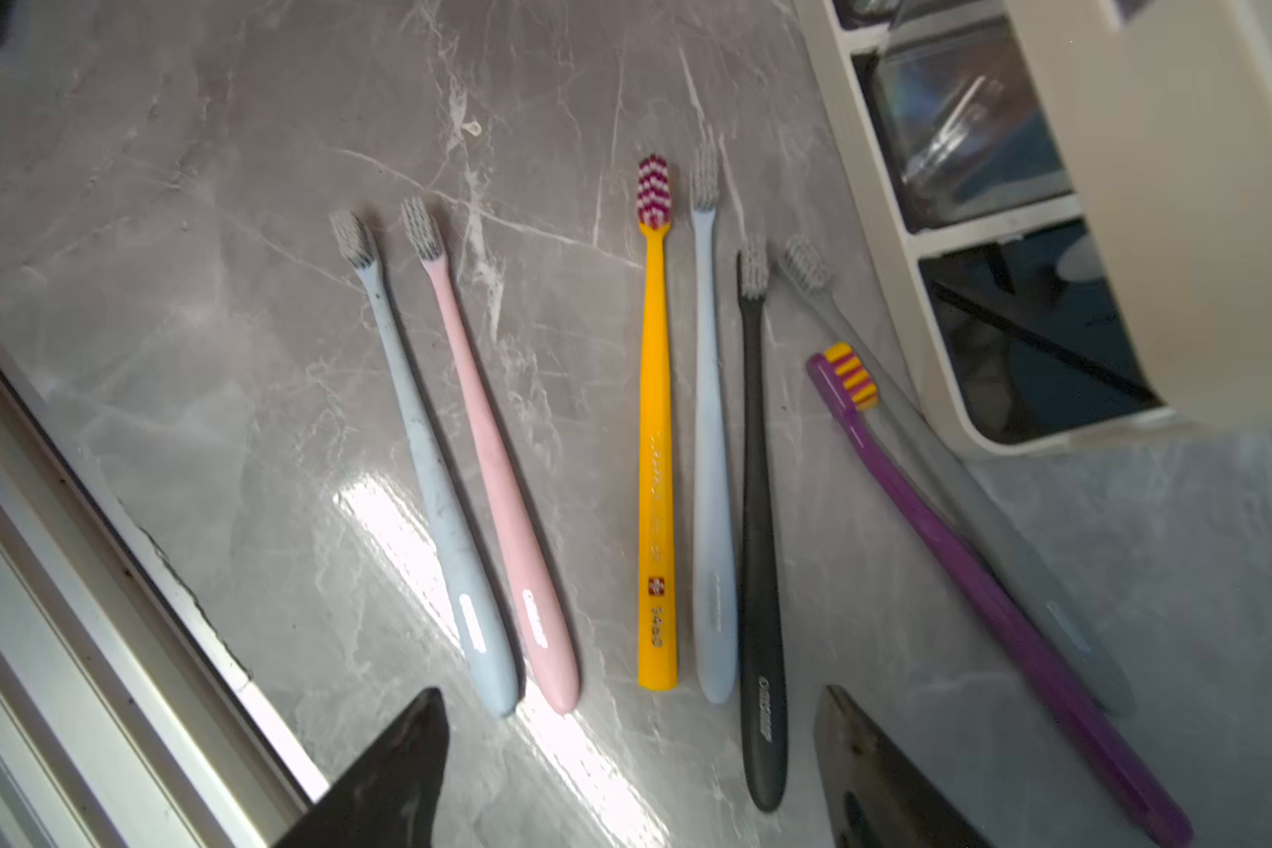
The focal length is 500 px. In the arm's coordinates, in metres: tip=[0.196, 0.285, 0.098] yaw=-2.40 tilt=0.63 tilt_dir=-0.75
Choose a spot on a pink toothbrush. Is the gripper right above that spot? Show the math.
Pink toothbrush: at (530, 584)
Spot straight below the gripper: (646, 629)
Error right in the image ≈ -0.042 m
Error up in the image ≈ 0.012 m
Image right, in the arm's axes = (cos(yaw), sin(yaw)) = (cos(-2.40), sin(-2.40)) = (-0.737, -0.675)
Image up, in the arm's axes = (-sin(yaw), cos(yaw)) = (0.675, -0.737)
Move = error right × image right + error up × image up = -0.042 × (-0.737, -0.675) + 0.012 × (0.675, -0.737) = (0.039, 0.020) m
Goal = tip + move = (0.196, 0.285) + (0.039, 0.020) = (0.235, 0.305) m
Length of the move = √(0.039² + 0.020²) = 0.044 m
Lined up (within 0.02 m)? 0.044 ≥ 0.02, so no
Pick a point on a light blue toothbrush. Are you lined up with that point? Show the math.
Light blue toothbrush: at (466, 581)
Spot straight below the gripper: (646, 629)
Error right in the image ≈ -0.065 m
Error up in the image ≈ 0.013 m
Image right, in the arm's axes = (cos(yaw), sin(yaw)) = (cos(-2.40), sin(-2.40)) = (-0.737, -0.675)
Image up, in the arm's axes = (-sin(yaw), cos(yaw)) = (0.675, -0.737)
Move = error right × image right + error up × image up = -0.065 × (-0.737, -0.675) + 0.013 × (0.675, -0.737) = (0.057, 0.034) m
Goal = tip + move = (0.196, 0.285) + (0.057, 0.034) = (0.253, 0.319) m
Length of the move = √(0.057² + 0.034²) = 0.066 m
Lined up (within 0.02 m)? 0.066 ≥ 0.02, so no
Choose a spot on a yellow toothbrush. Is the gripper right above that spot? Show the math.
Yellow toothbrush: at (654, 187)
Spot straight below the gripper: (646, 629)
Error right in the image ≈ 0.002 m
Error up in the image ≈ 0.146 m
Image right, in the arm's axes = (cos(yaw), sin(yaw)) = (cos(-2.40), sin(-2.40)) = (-0.737, -0.675)
Image up, in the arm's axes = (-sin(yaw), cos(yaw)) = (0.675, -0.737)
Move = error right × image right + error up × image up = 0.002 × (-0.737, -0.675) + 0.146 × (0.675, -0.737) = (0.097, -0.109) m
Goal = tip + move = (0.196, 0.285) + (0.097, -0.109) = (0.293, 0.176) m
Length of the move = √(0.097² + (-0.109)²) = 0.146 m
Lined up (within 0.02 m)? 0.146 ≥ 0.02, so no
